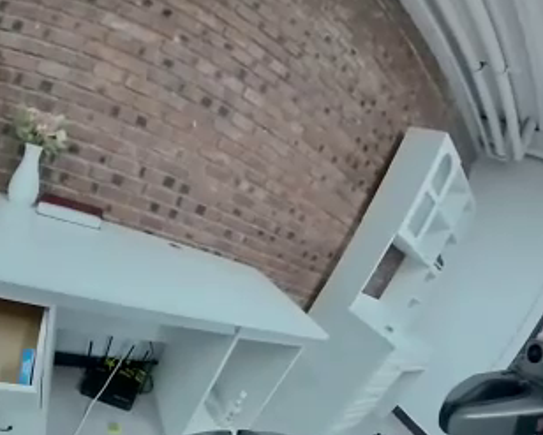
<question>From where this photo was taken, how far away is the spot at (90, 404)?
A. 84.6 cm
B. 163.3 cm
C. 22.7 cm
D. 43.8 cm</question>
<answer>A. 84.6 cm</answer>
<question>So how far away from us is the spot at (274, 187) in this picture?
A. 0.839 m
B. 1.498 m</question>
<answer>B. 1.498 m</answer>
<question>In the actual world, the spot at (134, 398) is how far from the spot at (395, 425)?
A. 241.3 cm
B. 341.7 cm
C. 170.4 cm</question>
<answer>A. 241.3 cm</answer>
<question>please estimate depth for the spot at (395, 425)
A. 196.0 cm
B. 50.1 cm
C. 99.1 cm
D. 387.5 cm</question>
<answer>A. 196.0 cm</answer>
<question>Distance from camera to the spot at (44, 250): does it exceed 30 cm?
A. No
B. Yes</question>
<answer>B. Yes</answer>
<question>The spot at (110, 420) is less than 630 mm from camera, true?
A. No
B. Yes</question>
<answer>A. No</answer>
